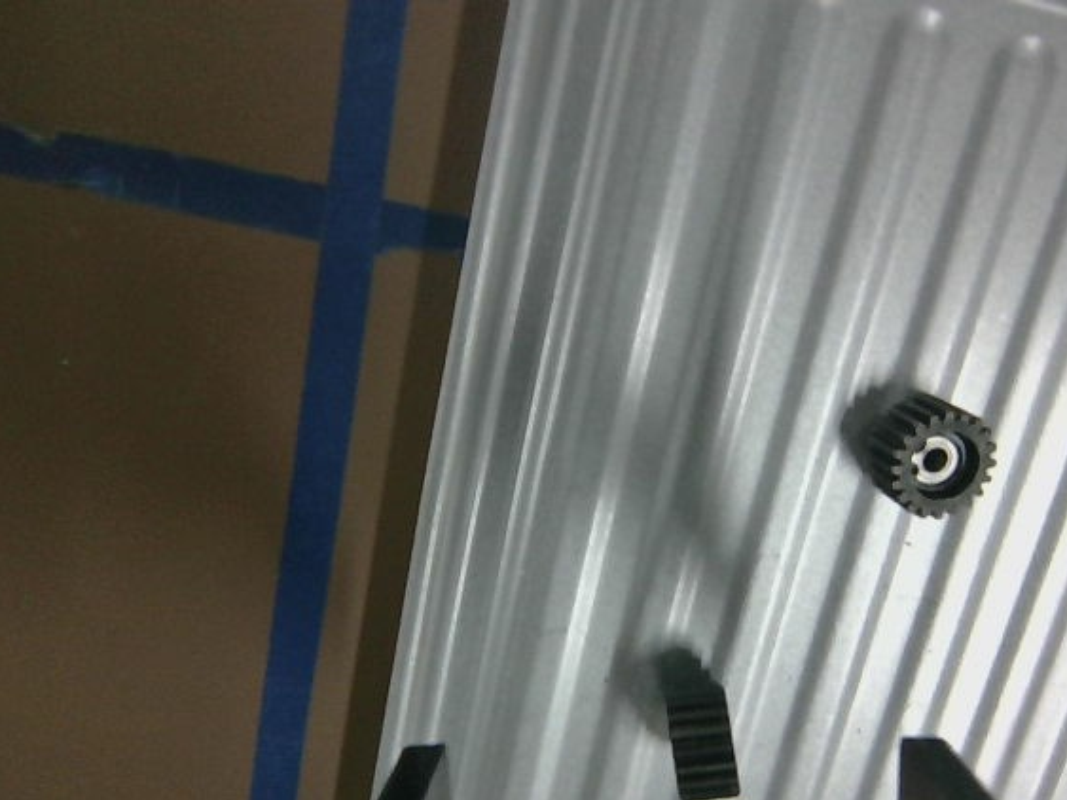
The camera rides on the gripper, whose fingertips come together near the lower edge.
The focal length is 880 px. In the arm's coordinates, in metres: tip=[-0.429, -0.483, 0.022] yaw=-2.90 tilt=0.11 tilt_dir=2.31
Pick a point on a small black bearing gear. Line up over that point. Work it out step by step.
Small black bearing gear: at (931, 450)
Going straight down, the gripper lands at: (660, 729)
Gap right in the picture ≈ 0.053 m
Gap up in the picture ≈ 0.055 m
Picture right, in the arm's axes = (cos(yaw), sin(yaw)) = (cos(-2.90), sin(-2.90)) = (-0.971, -0.239)
Picture up, in the arm's axes = (-sin(yaw), cos(yaw)) = (0.239, -0.971)
Move = gap right × picture right + gap up × picture up = 0.053 × (-0.971, -0.239) + 0.055 × (0.239, -0.971) = (-0.038, -0.066) m
Target = tip + move = (-0.429, -0.483) + (-0.038, -0.066) = (-0.467, -0.549) m
Distance to move = √((-0.038)² + (-0.066)²) = 0.076 m
Lined up already (within 0.02 m)? 0.076 ≥ 0.02, so no
